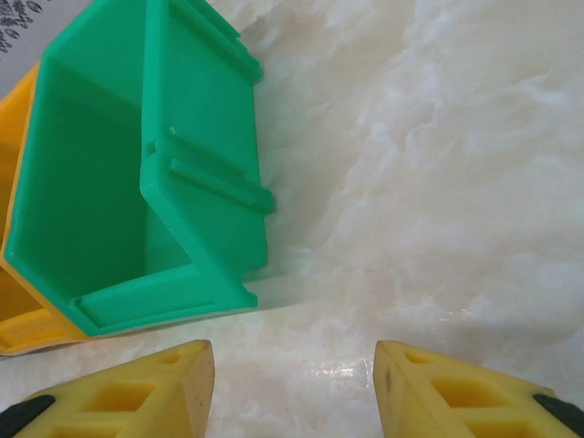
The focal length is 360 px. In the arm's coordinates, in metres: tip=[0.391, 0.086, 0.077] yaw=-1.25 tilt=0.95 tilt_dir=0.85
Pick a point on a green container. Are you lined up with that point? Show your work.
Green container: pixel (155, 105)
Spot straight below the gripper: (388, 351)
Offset right in the picture ≈ -0.054 m
Offset up in the picture ≈ 0.092 m
Picture right, in the arm's axes = (cos(yaw), sin(yaw)) = (cos(-1.25), sin(-1.25)) = (0.315, -0.949)
Picture up, in the arm's axes = (-sin(yaw), cos(yaw)) = (0.949, 0.315)
Move = offset right * picture right + offset up * picture up = -0.054 * (0.315, -0.949) + 0.092 * (0.949, 0.315) = (0.070, 0.080) m
Goal = tip + move = (0.391, 0.086) + (0.070, 0.080) = (0.461, 0.166) m
Length of the move = sqrt(0.070^2 + 0.080^2) = 0.106 m
Lined up (within 0.02 m)? 0.106 >= 0.02, so no
